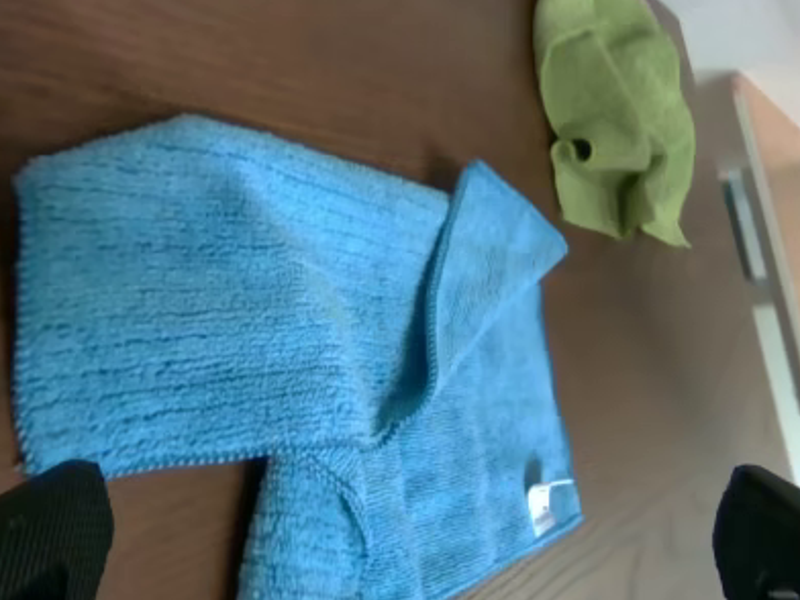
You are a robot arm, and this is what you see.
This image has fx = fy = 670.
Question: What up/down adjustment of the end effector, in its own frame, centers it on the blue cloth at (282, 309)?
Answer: Down: 4.1 cm.

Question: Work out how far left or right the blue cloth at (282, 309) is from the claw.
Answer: Left: 4.1 cm.

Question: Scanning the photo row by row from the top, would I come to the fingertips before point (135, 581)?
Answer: Yes.

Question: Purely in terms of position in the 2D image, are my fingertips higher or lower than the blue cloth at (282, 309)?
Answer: Lower.

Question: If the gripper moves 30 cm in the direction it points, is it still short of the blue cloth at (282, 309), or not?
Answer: No.

